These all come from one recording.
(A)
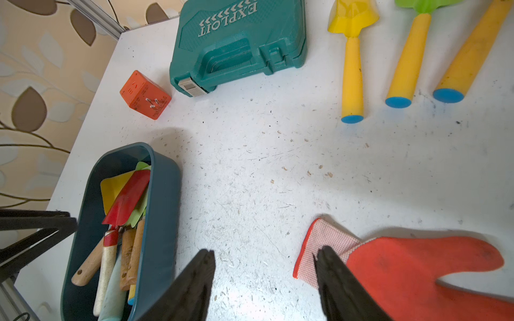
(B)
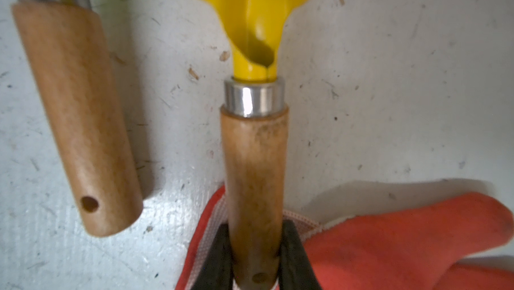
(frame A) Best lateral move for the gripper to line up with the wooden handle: left.
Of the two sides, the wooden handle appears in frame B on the left.
